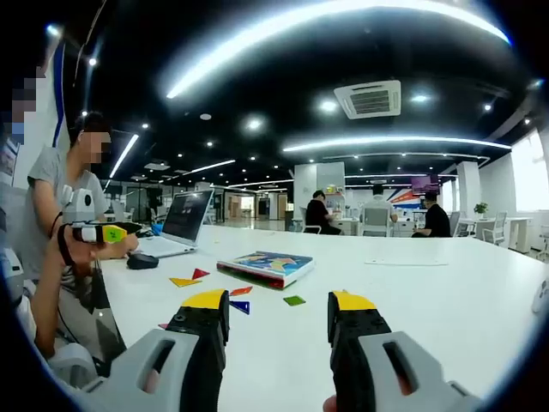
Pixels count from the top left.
From the camera's point of view, which is nearer: point 162,127 or point 338,302?
point 338,302
From the camera's point of view, which is nearer: point 139,180 or point 181,195?
point 181,195
From the camera's point of view, which is nearer: point 235,324 or point 422,149?
point 235,324
Guess how far point 309,326 is from the lens. Use centimetres. No need to be exact. Write numbers in words.
twenty-one centimetres
